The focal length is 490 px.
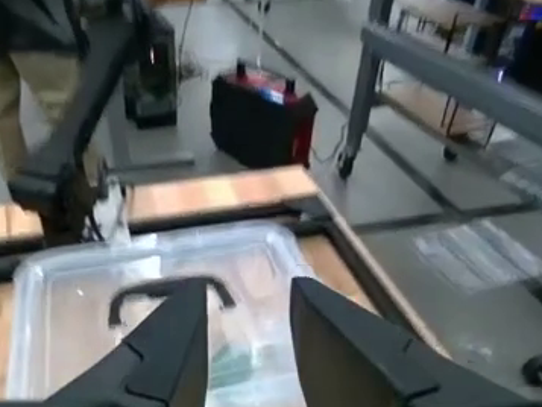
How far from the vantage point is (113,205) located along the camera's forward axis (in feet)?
2.28

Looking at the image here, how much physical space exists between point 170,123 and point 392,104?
121.2 cm

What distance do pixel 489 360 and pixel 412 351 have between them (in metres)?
1.71

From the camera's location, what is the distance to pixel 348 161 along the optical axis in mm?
2419

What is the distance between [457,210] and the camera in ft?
7.48

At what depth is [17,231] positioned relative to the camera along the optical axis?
68.0cm

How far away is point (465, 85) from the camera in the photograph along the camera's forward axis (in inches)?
66.20

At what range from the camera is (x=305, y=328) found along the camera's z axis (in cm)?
9.4

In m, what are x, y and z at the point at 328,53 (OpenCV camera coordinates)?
(0.407, -1.100, 3.788)

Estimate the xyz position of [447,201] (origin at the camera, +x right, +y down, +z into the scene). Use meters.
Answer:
(0.769, -0.007, 2.330)

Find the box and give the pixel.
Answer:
(79, 348)

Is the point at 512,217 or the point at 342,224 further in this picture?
the point at 512,217

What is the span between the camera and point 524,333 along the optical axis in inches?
66.91

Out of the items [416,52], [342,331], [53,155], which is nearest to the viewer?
[342,331]

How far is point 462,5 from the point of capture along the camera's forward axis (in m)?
2.04

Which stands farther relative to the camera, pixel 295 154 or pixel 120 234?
pixel 295 154

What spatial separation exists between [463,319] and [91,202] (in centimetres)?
145.8

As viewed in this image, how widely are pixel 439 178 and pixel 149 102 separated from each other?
1530 millimetres
